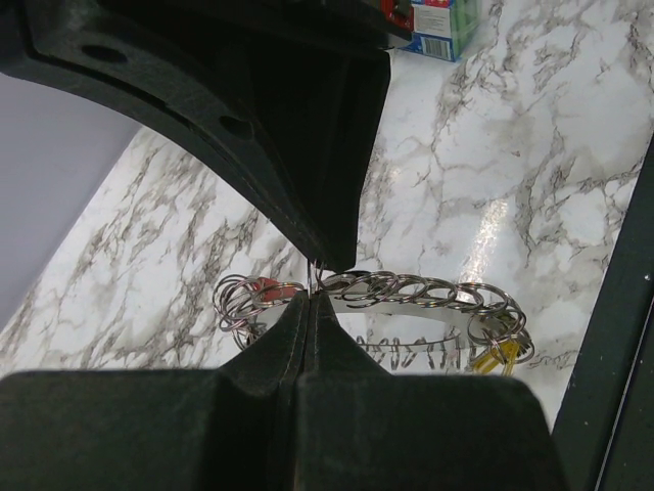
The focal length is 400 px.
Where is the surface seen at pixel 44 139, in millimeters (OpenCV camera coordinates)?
(-421, -163, 583)

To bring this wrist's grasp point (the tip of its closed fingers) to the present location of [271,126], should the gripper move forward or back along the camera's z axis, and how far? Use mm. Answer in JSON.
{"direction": "back", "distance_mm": 37}

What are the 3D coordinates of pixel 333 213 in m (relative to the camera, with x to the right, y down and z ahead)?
(0.001, -0.013, 0.145)

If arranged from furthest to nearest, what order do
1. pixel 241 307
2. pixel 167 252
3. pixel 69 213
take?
1. pixel 69 213
2. pixel 167 252
3. pixel 241 307

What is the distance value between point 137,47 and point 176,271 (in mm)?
486

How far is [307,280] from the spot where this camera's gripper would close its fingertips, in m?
0.30

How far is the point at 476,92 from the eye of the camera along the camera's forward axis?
46.5cm

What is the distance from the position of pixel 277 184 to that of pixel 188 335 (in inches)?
16.00

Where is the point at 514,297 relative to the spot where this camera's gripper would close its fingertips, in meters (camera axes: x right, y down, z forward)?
(0.175, 0.024, 0.214)

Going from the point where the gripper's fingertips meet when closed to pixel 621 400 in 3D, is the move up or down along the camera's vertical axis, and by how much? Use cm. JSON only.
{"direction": "down", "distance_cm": 9.8}

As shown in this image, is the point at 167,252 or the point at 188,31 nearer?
the point at 188,31

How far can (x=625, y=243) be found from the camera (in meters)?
0.35

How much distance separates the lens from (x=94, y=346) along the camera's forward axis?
524mm

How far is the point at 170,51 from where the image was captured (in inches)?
3.00

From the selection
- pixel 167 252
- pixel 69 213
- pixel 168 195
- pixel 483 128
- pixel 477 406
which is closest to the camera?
pixel 477 406

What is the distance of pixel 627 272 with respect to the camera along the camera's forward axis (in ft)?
1.12

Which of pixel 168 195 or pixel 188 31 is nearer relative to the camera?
pixel 188 31

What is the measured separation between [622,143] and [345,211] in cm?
37.1

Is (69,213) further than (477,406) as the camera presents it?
Yes

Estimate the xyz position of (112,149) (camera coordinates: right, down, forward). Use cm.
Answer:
(-36.6, -17.0, 67.1)

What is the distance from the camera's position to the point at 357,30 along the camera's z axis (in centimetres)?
11.2

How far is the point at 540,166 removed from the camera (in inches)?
15.86

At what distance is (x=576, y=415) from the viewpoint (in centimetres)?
31.4

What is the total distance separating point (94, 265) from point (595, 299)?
2.058ft

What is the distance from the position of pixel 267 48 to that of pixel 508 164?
37.5 centimetres

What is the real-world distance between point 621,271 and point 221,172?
14.20 inches

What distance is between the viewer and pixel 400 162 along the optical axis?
0.47 m
